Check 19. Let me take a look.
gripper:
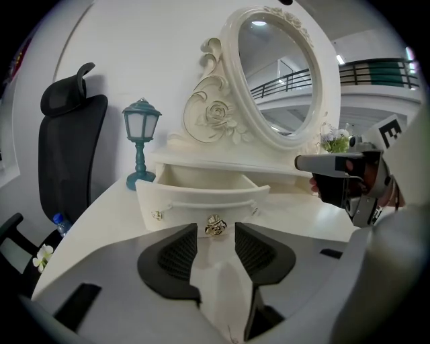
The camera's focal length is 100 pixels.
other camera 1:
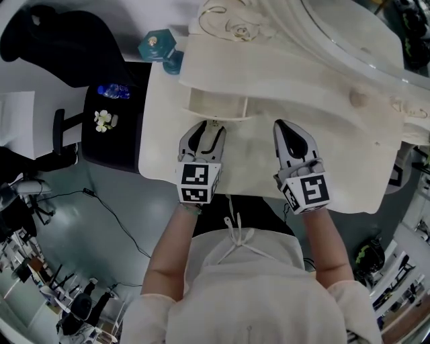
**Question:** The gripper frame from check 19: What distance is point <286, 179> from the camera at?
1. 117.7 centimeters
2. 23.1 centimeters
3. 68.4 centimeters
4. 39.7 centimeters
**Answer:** 4. 39.7 centimeters

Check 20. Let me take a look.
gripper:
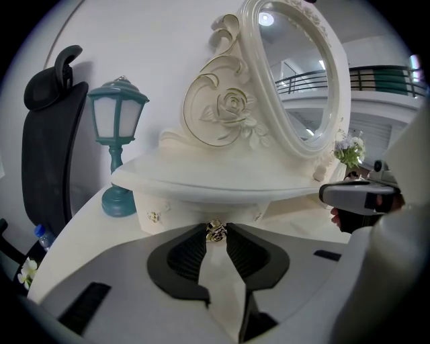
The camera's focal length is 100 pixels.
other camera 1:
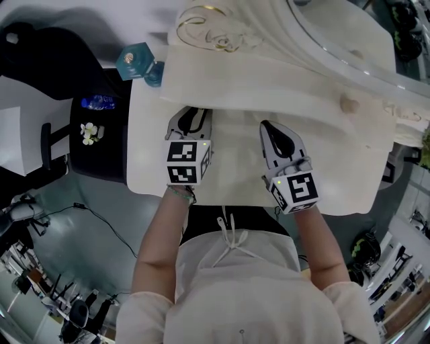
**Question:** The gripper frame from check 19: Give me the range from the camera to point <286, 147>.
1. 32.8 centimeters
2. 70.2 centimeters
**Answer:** 1. 32.8 centimeters

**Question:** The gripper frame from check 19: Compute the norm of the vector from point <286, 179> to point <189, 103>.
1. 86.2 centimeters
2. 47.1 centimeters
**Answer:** 2. 47.1 centimeters

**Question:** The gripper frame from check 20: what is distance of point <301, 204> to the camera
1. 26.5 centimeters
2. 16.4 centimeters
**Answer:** 1. 26.5 centimeters

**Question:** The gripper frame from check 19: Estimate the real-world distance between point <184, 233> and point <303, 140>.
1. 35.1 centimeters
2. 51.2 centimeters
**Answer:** 2. 51.2 centimeters

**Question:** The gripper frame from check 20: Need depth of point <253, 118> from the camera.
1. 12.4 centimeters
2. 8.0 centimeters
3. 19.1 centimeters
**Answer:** 3. 19.1 centimeters

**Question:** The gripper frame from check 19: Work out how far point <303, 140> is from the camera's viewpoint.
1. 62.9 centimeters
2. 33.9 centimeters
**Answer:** 2. 33.9 centimeters

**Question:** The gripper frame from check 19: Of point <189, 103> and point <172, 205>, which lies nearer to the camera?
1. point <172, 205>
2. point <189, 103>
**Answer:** 1. point <172, 205>

